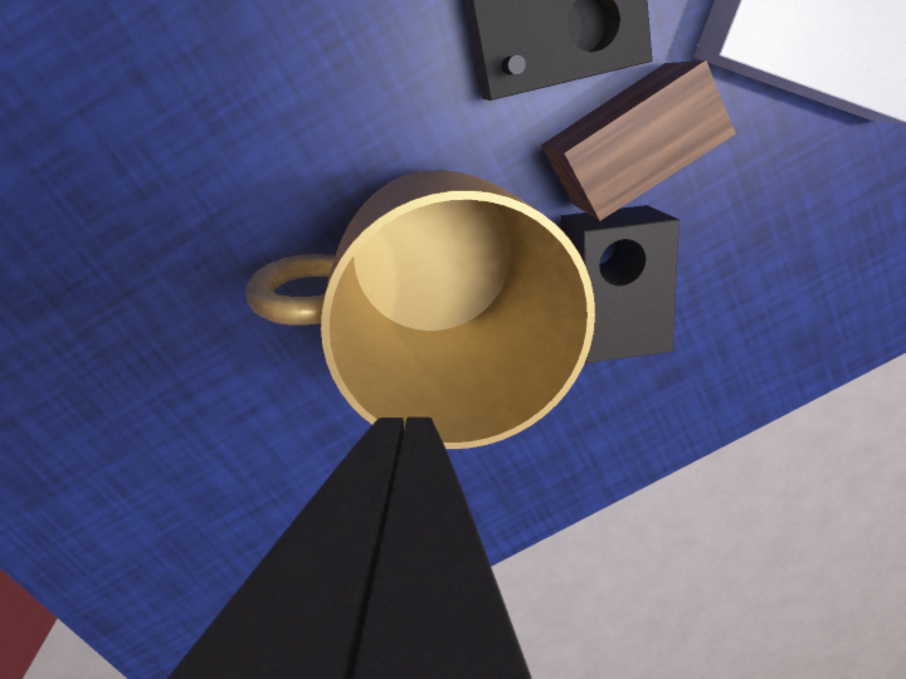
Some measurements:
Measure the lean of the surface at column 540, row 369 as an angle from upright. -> approximately 1°
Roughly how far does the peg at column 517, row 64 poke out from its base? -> approximately 0.014 m
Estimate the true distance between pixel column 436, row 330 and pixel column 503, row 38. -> approximately 0.136 m
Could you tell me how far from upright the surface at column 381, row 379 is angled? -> approximately 2°
